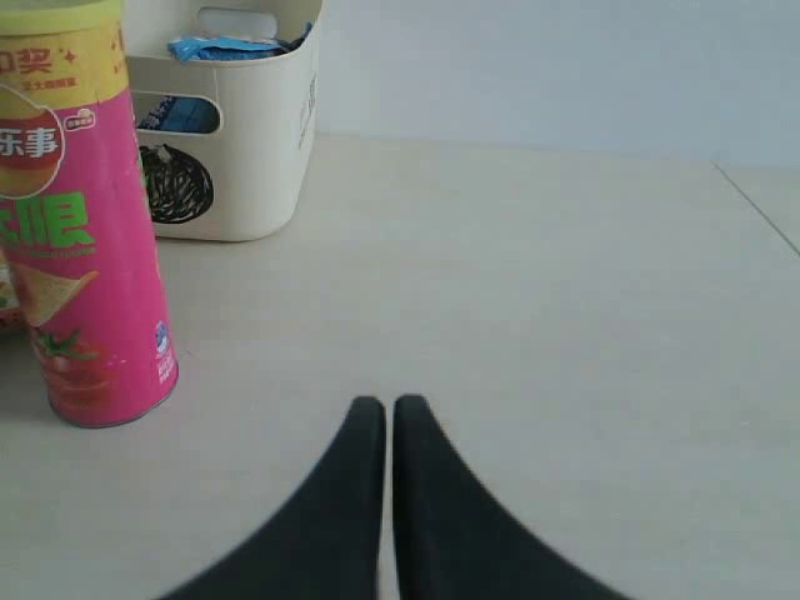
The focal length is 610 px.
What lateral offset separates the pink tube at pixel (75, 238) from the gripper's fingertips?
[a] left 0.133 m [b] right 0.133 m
[a] left 0.133 m

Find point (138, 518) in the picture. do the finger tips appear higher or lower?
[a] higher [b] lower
[a] higher

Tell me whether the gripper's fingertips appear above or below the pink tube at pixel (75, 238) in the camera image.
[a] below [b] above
[a] below

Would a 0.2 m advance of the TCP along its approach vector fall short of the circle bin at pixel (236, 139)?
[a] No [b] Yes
[b] Yes

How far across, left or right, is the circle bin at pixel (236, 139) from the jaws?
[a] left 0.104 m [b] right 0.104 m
[a] left 0.104 m

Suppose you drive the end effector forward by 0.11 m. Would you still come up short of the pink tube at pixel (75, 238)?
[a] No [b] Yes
[b] Yes

